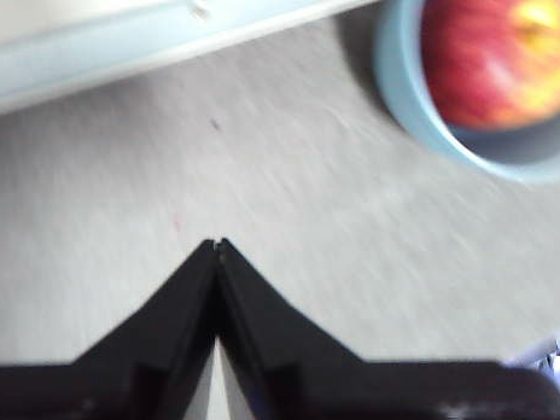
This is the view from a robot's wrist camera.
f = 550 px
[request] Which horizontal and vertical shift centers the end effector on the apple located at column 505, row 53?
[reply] right by 123 millimetres, up by 25 millimetres
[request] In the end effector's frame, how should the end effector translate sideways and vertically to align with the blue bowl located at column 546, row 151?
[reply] right by 152 millimetres, down by 21 millimetres
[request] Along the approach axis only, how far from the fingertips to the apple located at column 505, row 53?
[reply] 131 millimetres
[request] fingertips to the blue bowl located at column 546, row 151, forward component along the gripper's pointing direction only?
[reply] 133 millimetres
